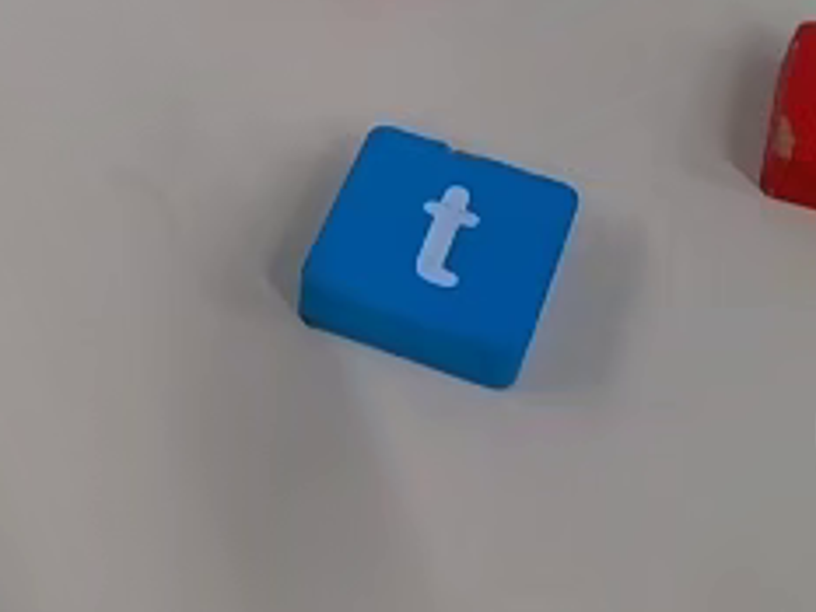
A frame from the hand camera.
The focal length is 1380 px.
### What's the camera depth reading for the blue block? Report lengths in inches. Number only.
7.2

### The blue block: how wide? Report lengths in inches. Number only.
1.2

